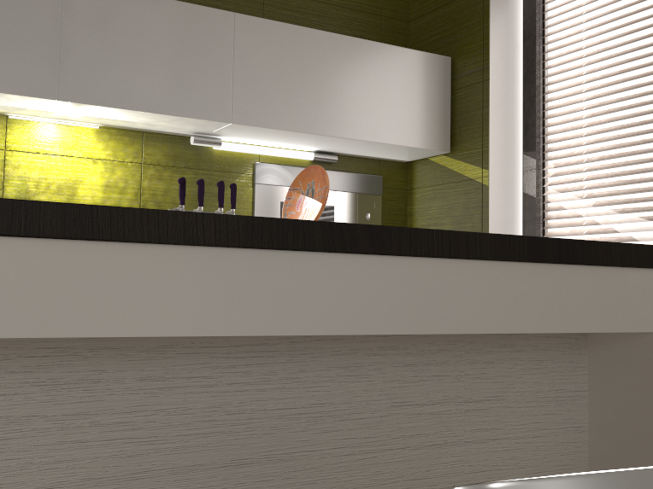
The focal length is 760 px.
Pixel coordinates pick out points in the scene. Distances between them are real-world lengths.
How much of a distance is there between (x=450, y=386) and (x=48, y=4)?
185 cm

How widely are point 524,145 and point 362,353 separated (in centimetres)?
194

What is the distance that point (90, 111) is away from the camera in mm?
2670

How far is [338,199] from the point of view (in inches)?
136

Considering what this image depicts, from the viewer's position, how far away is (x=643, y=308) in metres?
1.72

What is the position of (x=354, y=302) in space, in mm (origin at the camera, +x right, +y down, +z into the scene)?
(48, 102, 1333)

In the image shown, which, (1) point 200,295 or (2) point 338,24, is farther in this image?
(2) point 338,24

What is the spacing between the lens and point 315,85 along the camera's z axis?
3040mm

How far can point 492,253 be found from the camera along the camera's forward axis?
1.50m

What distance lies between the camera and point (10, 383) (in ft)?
4.02

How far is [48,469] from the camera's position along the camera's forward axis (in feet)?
4.11

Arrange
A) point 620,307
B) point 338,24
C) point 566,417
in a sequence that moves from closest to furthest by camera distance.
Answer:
point 620,307 < point 566,417 < point 338,24

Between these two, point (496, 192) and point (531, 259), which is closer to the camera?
point (531, 259)

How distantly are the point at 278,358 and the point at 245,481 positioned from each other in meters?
0.24

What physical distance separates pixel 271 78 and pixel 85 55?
0.72 metres

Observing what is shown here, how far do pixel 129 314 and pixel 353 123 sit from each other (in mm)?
2131

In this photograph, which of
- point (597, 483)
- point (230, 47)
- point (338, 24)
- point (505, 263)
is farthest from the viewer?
point (338, 24)

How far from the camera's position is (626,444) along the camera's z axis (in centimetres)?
182

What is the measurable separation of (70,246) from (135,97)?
168 cm

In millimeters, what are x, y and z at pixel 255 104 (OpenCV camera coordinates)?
(-275, -540, 2898)

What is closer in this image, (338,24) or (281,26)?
(281,26)

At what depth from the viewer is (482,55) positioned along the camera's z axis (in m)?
3.26

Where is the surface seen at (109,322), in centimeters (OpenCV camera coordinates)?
(-32, 12, 111)
